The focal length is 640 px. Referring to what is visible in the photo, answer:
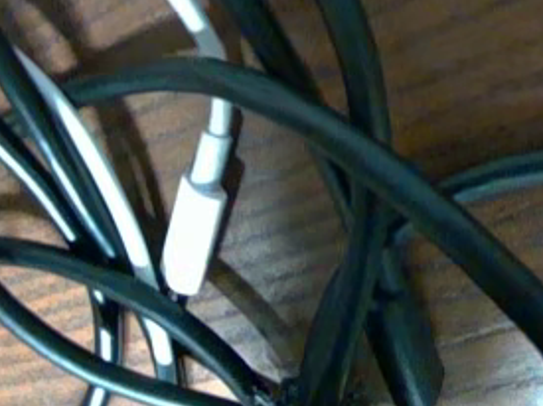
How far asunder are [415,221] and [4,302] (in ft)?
0.217

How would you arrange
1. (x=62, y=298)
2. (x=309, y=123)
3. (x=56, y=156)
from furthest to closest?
(x=62, y=298), (x=56, y=156), (x=309, y=123)

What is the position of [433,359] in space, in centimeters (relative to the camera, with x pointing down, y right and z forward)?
(2.3, 2.4, 9.4)

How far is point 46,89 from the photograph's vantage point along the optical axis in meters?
0.098

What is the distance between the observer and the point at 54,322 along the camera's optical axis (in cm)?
12.1

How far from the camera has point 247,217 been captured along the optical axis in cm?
10.2

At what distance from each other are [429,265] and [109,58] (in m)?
0.059

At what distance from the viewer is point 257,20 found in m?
0.086

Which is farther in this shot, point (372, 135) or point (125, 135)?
point (125, 135)

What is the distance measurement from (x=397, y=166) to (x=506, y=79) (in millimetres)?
24

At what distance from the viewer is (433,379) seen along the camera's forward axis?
0.093 metres

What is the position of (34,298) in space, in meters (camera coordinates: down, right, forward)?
(0.018, -0.044, 0.121)

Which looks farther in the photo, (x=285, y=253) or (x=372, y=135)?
(x=285, y=253)

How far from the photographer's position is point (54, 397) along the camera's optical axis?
12.7cm

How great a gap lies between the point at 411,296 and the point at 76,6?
69mm

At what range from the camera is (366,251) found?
82mm

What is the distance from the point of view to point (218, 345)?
0.099 meters

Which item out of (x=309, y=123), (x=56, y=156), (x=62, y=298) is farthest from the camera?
(x=62, y=298)

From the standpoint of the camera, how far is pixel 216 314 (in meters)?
0.109

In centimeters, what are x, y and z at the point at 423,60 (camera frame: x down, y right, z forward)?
(-1.9, 2.1, 8.7)

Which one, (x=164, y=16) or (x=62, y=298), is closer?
(x=164, y=16)

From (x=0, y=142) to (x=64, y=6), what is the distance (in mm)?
24
